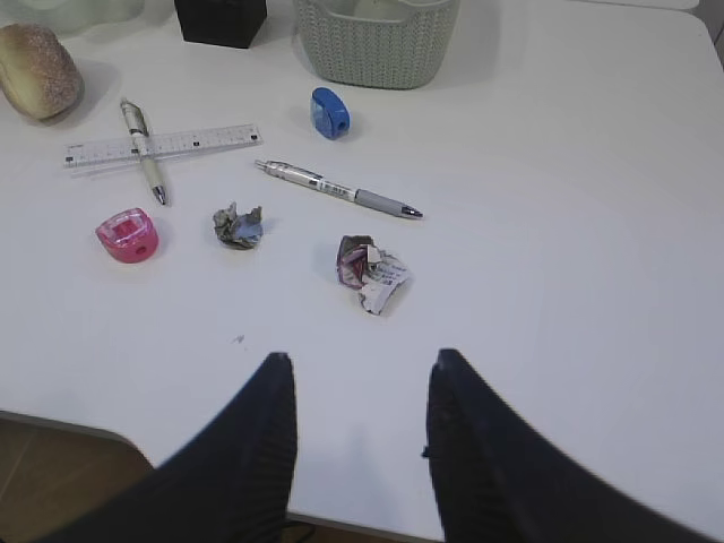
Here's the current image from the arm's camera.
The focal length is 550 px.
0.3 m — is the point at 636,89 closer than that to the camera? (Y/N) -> N
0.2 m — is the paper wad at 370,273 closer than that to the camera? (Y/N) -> N
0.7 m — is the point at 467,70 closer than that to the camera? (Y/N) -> Y
